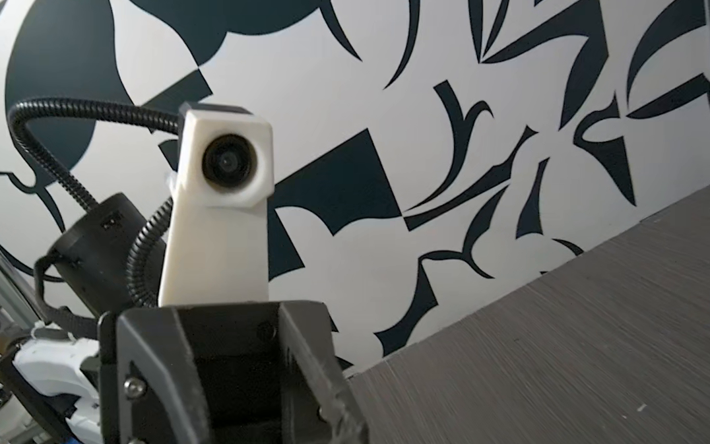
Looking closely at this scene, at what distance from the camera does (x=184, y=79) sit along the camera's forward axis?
0.575m

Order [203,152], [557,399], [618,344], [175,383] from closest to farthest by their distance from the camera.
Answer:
[175,383] → [203,152] → [557,399] → [618,344]

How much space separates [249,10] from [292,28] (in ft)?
0.186

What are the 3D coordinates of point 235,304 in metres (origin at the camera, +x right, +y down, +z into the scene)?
(-0.049, 0.032, 0.172)

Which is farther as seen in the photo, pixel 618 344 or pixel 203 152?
pixel 618 344

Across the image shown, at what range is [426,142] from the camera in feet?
2.231

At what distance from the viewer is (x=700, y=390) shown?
460mm

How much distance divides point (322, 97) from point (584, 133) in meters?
0.389

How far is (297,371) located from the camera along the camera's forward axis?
171 mm

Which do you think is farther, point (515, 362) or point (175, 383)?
point (515, 362)

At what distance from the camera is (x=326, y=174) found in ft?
2.149

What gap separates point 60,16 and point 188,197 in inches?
20.18

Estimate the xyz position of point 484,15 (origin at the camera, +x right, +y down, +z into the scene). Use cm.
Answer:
(15.8, -24.3, 65.3)

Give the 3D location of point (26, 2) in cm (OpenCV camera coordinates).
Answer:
(-39.1, -24.4, 50.9)

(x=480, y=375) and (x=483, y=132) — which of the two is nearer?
(x=480, y=375)

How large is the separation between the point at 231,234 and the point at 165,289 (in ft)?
0.110

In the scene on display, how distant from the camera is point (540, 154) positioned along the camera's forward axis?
2.382ft

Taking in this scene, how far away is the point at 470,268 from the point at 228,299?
0.622 meters

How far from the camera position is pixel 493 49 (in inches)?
26.27

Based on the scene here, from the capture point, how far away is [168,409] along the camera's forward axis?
0.125m

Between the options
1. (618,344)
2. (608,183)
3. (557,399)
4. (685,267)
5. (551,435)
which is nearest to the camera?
(551,435)

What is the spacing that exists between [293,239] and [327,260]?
6.2 cm

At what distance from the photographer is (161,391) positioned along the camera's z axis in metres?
0.130
